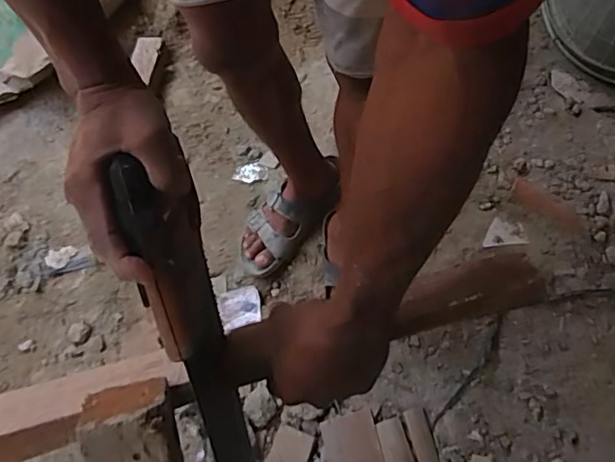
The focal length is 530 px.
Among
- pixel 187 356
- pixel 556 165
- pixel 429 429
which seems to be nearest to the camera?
pixel 187 356

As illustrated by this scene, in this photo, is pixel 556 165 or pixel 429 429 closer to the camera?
pixel 429 429

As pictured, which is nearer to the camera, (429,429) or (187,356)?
(187,356)

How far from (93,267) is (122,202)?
75.7 centimetres

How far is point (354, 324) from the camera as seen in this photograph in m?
0.373

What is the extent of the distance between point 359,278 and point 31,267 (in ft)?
3.009

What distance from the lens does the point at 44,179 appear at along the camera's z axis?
3.902ft

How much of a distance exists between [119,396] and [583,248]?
79.8cm

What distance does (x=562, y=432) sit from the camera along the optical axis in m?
0.834

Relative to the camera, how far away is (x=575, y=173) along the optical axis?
3.203 feet

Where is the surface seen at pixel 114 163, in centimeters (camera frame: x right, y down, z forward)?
(-12.2, -4.7, 36.8)

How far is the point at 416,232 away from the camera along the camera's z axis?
316 millimetres

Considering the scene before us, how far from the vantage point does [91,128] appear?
0.372 m

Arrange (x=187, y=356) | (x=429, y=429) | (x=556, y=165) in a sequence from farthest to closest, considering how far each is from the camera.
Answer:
(x=556, y=165) > (x=429, y=429) > (x=187, y=356)

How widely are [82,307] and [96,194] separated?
0.737m

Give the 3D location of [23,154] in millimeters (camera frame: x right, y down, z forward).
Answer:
(-585, -175, 1216)

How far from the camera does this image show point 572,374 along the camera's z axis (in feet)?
2.813

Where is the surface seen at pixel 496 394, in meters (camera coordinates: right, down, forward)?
(0.306, 0.253, 0.864)

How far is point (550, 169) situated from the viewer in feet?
3.247

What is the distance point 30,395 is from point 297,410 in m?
0.462

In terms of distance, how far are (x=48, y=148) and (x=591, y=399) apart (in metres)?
1.159

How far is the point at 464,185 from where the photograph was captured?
0.295 metres
